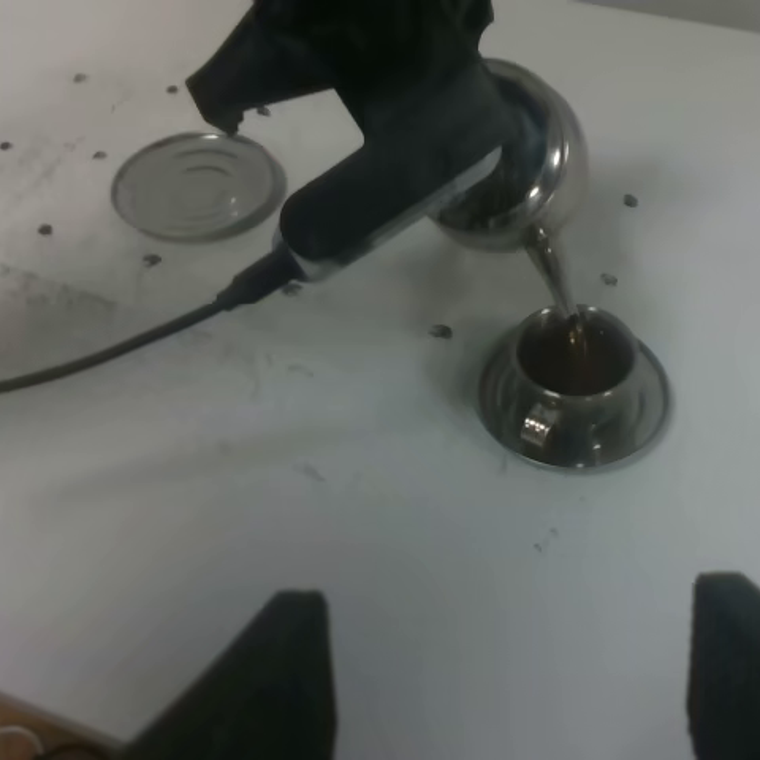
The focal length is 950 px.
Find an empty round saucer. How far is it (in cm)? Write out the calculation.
Pixel: (197, 187)
Edges: (111, 187), (285, 187)
Span in the image = 285 - 111 = 174 px
Real span ≈ 10.2 cm
Depth = focal length * real span / span in the image = 950 * 10.2 / 174 = 55.7 cm
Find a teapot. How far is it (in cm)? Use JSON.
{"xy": [537, 159], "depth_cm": 35.7}
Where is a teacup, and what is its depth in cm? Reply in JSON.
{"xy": [572, 357], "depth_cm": 44.4}
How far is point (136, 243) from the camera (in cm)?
54.6
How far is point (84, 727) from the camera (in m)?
0.37
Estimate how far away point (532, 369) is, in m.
0.43
